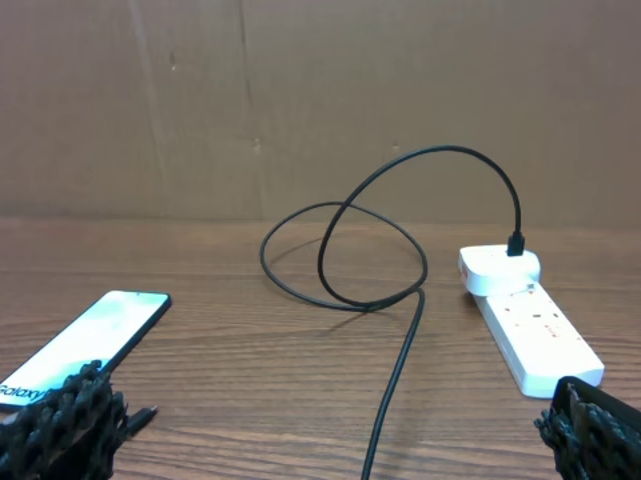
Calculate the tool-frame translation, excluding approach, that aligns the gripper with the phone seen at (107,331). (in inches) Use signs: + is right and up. (-8.6, -6.8)
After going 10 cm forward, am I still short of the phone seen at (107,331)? Yes
